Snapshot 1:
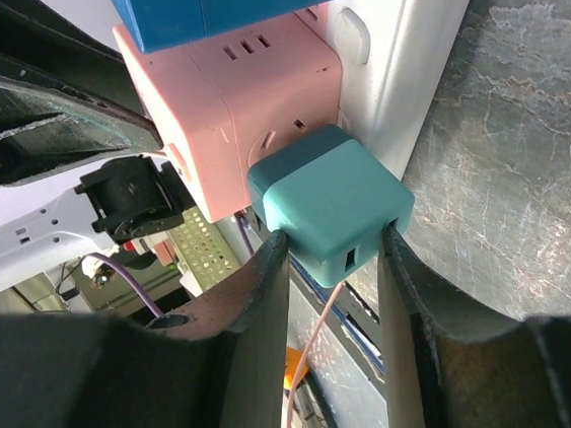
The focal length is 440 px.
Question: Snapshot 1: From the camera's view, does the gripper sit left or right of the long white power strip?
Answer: left

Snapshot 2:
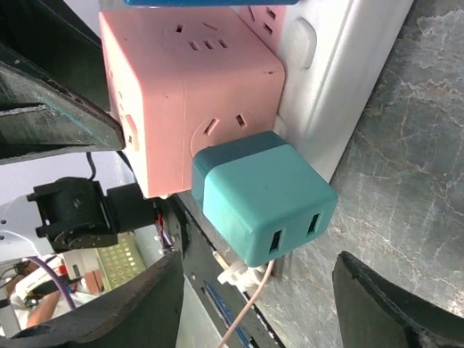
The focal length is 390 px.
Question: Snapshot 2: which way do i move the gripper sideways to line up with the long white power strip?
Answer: right

